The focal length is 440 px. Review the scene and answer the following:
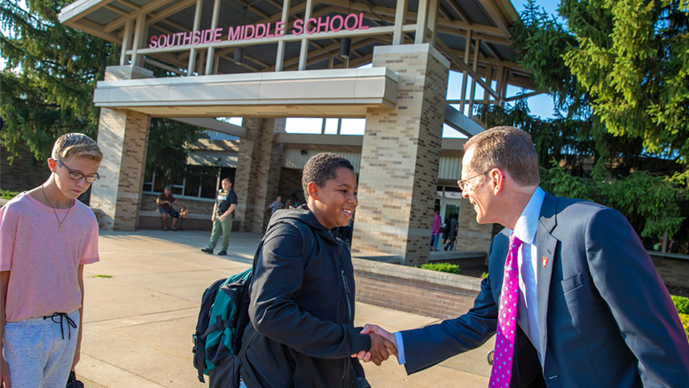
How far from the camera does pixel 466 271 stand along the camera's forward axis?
40.0 ft

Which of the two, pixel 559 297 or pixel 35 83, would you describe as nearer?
pixel 559 297

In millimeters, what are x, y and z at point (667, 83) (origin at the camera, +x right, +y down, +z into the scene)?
(5566, -1911, 7527)

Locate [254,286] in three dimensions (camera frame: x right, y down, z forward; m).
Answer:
(-0.37, 0.39, 1.83)

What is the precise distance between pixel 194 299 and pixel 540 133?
9.68 m

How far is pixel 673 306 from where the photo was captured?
1.40 m

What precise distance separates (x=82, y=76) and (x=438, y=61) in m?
14.4

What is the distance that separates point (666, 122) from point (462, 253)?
21.0 ft

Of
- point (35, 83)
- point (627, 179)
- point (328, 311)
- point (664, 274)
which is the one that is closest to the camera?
point (328, 311)

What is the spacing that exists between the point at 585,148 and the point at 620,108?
3.80m

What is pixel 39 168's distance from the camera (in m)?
24.3

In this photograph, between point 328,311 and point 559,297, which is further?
point 328,311

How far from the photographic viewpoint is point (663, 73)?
26.4ft

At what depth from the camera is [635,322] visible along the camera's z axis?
1.33 meters

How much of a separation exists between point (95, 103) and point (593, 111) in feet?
46.3

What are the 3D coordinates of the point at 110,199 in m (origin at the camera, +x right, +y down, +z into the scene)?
(-7.41, 0.17, 13.81)

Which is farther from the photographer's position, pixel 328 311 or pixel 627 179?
pixel 627 179

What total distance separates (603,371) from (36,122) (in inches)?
804

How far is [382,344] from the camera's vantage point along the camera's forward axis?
2043mm

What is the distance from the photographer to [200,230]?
17453 mm

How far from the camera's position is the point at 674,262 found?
484 inches

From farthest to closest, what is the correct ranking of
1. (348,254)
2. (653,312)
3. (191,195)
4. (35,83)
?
(191,195) → (35,83) → (348,254) → (653,312)

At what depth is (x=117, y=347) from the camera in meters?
4.32
